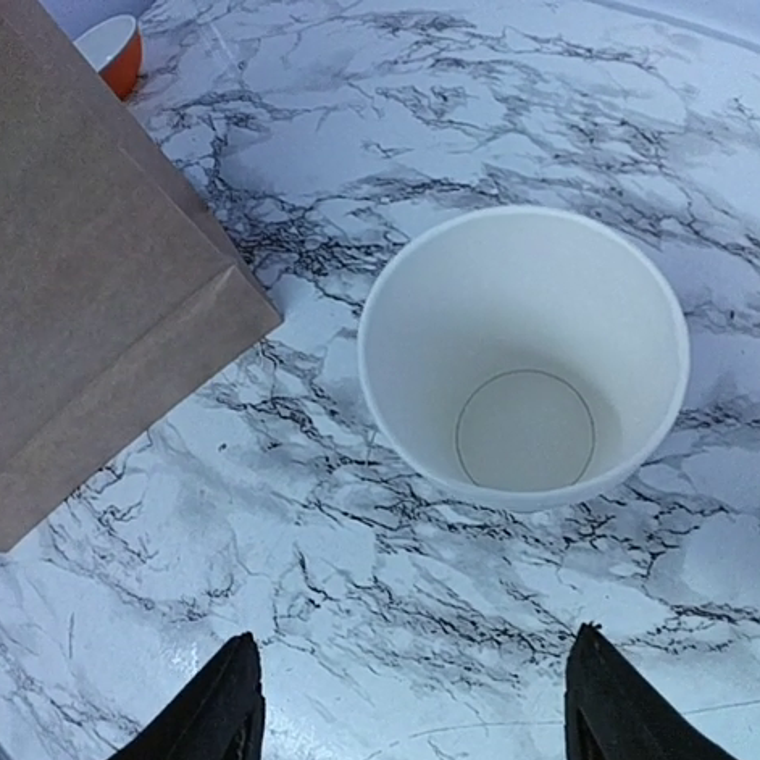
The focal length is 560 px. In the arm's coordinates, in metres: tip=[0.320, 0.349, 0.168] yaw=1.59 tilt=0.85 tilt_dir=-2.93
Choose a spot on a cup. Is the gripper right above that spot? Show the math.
Cup: at (488, 313)
Spot straight below the gripper: (483, 620)
Offset right in the image ≈ 0.014 m
Offset up in the image ≈ 0.107 m
Image right, in the arm's axes = (cos(yaw), sin(yaw)) = (cos(1.59), sin(1.59)) = (-0.019, 1.000)
Image up, in the arm's axes = (-sin(yaw), cos(yaw)) = (-1.000, -0.019)
Move = offset right * image right + offset up * image up = 0.014 * (-0.019, 1.000) + 0.107 * (-1.000, -0.019) = (-0.107, 0.012) m
New position = tip + move = (0.320, 0.349) + (-0.107, 0.012) = (0.213, 0.361) m
Length of the move = sqrt((-0.107)^2 + 0.012^2) = 0.108 m
Lined up (within 0.02 m)? 0.108 >= 0.02, so no
